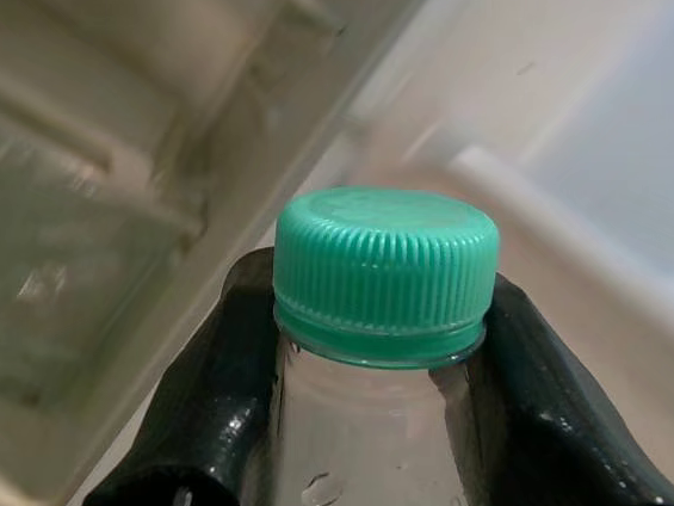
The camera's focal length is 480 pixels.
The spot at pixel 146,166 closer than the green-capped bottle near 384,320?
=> No.
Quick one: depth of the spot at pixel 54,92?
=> 311 millimetres.
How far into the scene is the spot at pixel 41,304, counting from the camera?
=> 353 millimetres.
